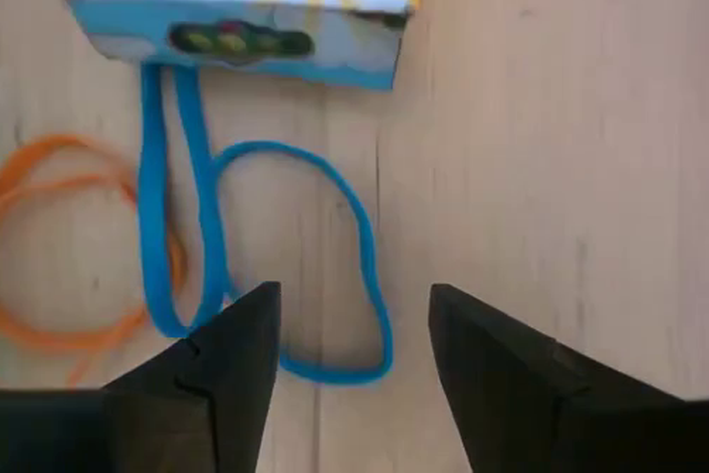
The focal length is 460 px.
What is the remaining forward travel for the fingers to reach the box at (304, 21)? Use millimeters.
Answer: Around 8mm to go.
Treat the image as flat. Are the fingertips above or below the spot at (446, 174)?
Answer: In the image, the fingertips are below the spot at (446, 174).
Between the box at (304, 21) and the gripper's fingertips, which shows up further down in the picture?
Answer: The gripper's fingertips are further down in the picture.
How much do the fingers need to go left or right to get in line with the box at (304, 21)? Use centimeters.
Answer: It's 1.4cm left.
